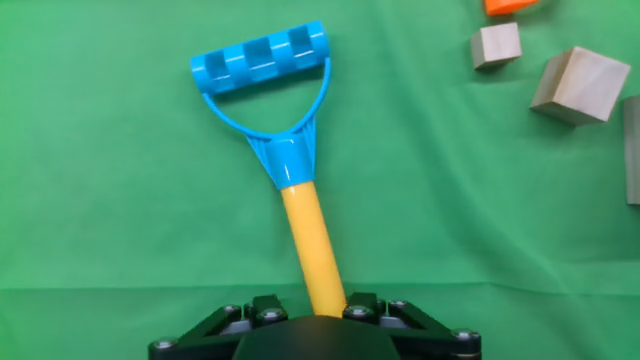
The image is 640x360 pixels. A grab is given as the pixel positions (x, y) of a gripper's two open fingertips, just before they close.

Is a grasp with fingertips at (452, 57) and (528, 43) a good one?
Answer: Yes

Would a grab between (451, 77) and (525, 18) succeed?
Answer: Yes

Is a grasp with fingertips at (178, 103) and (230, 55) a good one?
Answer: No

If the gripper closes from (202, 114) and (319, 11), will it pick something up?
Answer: Yes

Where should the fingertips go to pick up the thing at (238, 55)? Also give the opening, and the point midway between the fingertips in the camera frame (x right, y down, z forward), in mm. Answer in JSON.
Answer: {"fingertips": [[192, 92], [335, 34]], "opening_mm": 89, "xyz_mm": [-34, -65, 261]}

